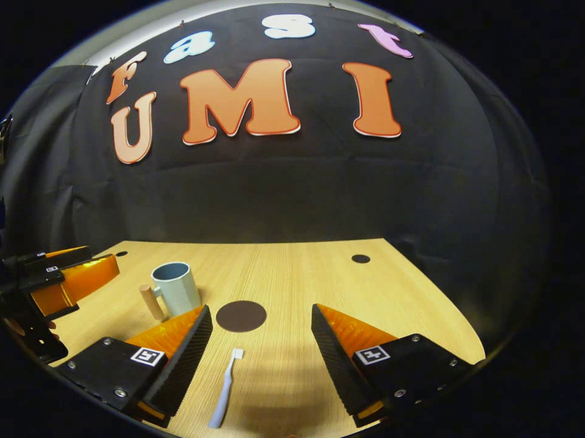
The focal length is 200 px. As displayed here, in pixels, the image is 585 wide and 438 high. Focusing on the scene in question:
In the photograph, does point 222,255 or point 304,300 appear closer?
point 304,300

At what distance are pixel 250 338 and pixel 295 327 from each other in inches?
3.00

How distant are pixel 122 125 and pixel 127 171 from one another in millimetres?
255

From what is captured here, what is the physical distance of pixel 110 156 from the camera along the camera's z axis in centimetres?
54.5

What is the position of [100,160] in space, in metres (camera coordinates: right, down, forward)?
(-0.897, -0.341, 0.548)

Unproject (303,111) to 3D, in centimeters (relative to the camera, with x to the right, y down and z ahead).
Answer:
(4.6, -35.6, 49.0)

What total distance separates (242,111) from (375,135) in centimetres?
40.8

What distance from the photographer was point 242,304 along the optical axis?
338 mm

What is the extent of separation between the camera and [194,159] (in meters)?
0.561

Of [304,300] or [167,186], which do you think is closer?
[304,300]

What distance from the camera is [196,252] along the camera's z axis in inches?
23.26

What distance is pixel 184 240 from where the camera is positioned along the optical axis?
0.687 metres

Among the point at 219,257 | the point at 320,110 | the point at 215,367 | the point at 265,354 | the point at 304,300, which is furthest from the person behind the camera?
the point at 219,257

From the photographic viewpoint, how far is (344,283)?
40.5 centimetres

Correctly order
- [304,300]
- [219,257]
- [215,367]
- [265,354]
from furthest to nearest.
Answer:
[219,257] > [304,300] > [265,354] > [215,367]

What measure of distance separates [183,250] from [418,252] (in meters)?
0.892

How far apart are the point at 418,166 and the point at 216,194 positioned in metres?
0.691

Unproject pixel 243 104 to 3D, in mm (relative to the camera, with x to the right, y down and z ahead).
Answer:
(-129, -393, 482)

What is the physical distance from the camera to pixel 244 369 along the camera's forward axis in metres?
0.184

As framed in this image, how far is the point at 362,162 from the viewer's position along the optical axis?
0.547 meters

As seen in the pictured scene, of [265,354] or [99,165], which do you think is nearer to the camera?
[265,354]

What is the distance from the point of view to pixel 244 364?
19.2cm

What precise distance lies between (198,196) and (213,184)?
0.078m
